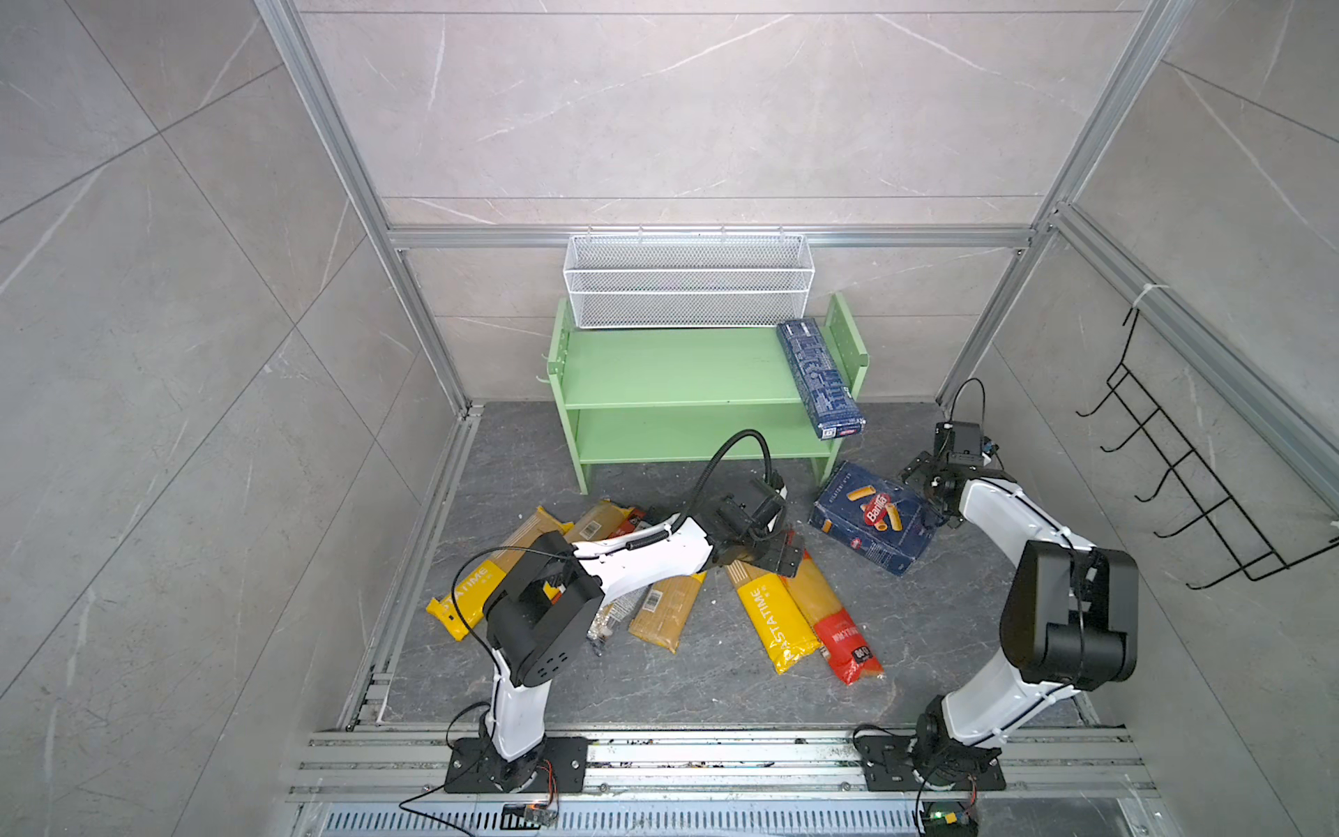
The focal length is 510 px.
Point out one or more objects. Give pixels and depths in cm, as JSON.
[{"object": "white wire mesh basket", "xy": [604, 290], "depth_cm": 101.9}]
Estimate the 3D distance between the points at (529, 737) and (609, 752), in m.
0.193
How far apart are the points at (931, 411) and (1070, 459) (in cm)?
37.8
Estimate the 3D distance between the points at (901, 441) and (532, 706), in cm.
93.6
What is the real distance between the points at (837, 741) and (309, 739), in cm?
80.8
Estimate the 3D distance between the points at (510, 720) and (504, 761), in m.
0.090
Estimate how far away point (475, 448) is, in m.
1.151
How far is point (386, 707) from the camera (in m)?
0.807
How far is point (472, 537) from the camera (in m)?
0.999
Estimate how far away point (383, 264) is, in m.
0.949
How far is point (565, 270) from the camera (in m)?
0.862
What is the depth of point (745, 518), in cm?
68.4
